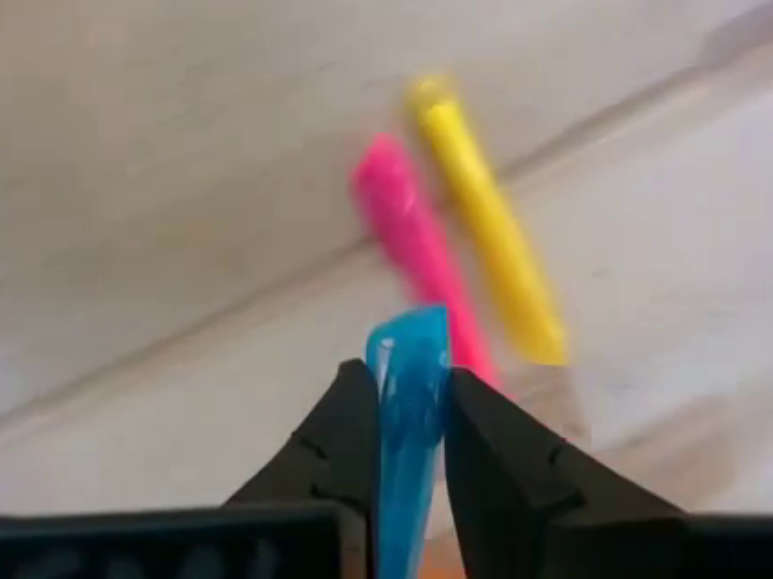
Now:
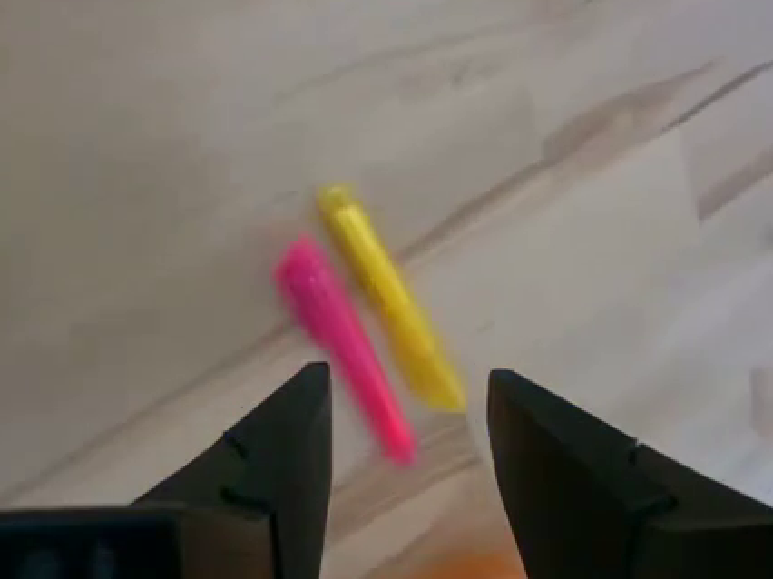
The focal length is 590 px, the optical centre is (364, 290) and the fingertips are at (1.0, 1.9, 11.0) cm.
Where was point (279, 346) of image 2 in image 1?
[352, 265]
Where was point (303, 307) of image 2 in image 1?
[382, 223]
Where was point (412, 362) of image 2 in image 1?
[509, 301]
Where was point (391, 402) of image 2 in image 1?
[479, 346]
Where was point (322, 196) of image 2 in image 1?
[412, 92]
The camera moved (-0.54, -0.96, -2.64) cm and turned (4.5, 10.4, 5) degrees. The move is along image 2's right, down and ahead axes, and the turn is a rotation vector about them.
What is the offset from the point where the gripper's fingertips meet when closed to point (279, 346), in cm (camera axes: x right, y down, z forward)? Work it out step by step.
In image 1: (352, 265)
Lens distortion: small
Corrected for the turn = (352, 265) rotated by (-4.5, -10.4, -5) degrees = (243, 317)
Parallax in x = 243 - 279 = -36 px
Pixels from centre = 243 - 364 = -121 px
Depth = (focal length * move right - pixels from centre * move ahead) / parallax = (590 * (-0.54) - (-121) * (-2.64)) / (-36) = (-318.6 - 319.44) / (-36) = -638.04 / (-36) = 17.7 cm
Right of the camera = (x - centre x) * depth / focal length = (279 - 364) * 17.7 / 590 = -2.5 cm
Down from the camera = (y - centre y) * depth / focal length = (346 - 290) * 17.7 / 590 = 1.7 cm
From the fingertips = (right, down, depth) - fingertips = (-2.5, 1.7, 17.7) - (1.0, 1.9, 11.0) = (-3.5, -0.2, 6.7) cm
If I closed now, would that point be between the fingertips? no
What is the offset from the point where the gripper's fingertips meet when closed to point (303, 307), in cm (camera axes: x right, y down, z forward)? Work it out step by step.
In image 1: (382, 223)
Lens distortion: small
Corrected for the turn = (382, 223) rotated by (-4.5, -10.4, -5) degrees = (271, 273)
Parallax in y = 273 - 307 = -34 px
Pixels from centre = 273 - 290 = -17 px
Depth = (focal length * move down - pixels from centre * move ahead) / parallax = (590 * (-0.96) - (-17) * (-2.64)) / (-34) = (-566.4 - 44.88) / (-34) = -611.28 / (-34) = 18.0 cm
Right of the camera = (x - centre x) * depth / focal length = (303 - 364) * 18.0 / 590 = -1.9 cm
Down from the camera = (y - centre y) * depth / focal length = (307 - 290) * 18.0 / 590 = 0.5 cm
From the fingertips = (right, down, depth) - fingertips = (-1.9, 0.5, 18.0) - (1.0, 1.9, 11.0) = (-2.9, -1.4, 7.0) cm
If I closed now, would that point be between the fingertips? no
